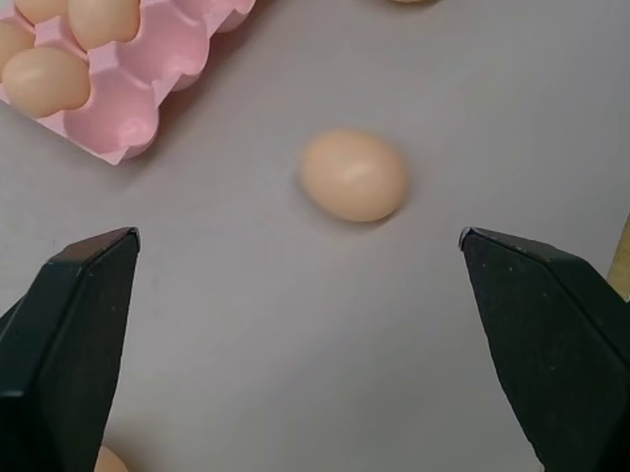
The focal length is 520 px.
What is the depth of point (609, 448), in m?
0.063
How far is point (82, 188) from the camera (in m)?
0.278
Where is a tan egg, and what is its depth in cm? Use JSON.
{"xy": [44, 80], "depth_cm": 26.4}
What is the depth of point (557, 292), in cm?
7.3
